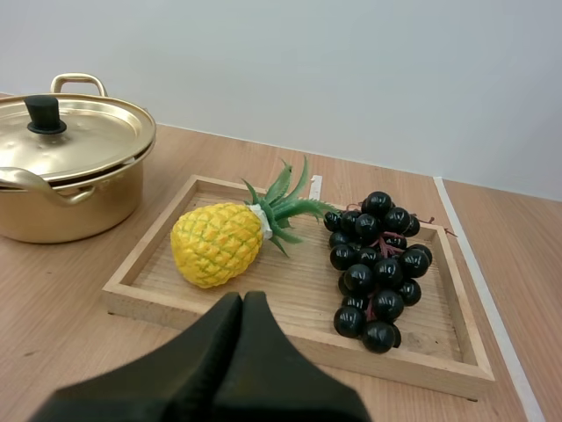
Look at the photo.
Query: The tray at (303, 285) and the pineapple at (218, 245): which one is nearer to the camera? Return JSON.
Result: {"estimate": "pineapple"}
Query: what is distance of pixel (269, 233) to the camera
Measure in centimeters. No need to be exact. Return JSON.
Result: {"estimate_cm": 27}
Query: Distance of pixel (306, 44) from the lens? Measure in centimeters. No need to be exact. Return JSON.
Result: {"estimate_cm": 40}
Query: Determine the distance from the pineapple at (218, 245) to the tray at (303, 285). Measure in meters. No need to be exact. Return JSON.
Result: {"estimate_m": 0.08}
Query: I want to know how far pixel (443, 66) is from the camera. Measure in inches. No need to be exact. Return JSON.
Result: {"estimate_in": 15}
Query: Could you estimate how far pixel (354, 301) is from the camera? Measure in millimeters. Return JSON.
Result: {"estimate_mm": 243}
